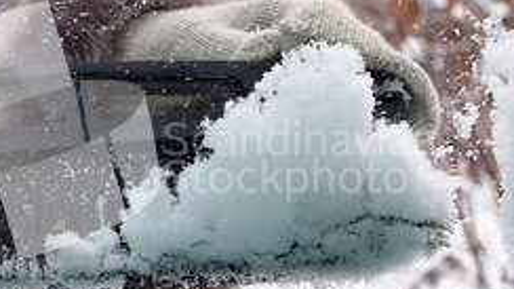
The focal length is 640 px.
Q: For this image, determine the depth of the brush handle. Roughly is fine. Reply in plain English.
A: The distance from the camera to the brush handle comes out to 282mm.
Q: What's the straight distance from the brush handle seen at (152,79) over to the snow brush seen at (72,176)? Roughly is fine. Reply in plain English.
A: Measured in 3D, the distance from the brush handle seen at (152,79) to the snow brush seen at (72,176) is 56mm.
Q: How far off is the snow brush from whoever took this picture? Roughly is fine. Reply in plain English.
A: The camera is separated from the snow brush by 287mm.
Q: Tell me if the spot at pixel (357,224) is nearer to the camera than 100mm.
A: no
